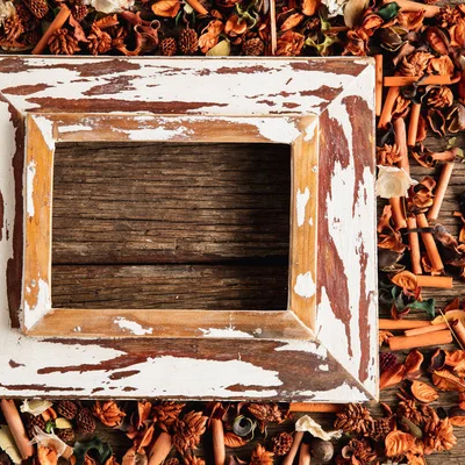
the cinnamon stick at pixel (420, 341) width, estimated	0.9 centimeters
the wooden stick at pixel (416, 79) max extent	5.2 centimeters
sensor-to-cinnamon stick at pixel (420, 341) distance	78.7 centimeters
true width of the wooden stick at pixel (416, 79)	0.6 centimeters
the cinnamon stick at pixel (420, 341) length	4.8 centimeters
camera range to the distressed wood frame at pixel (158, 338)	76.5 centimeters
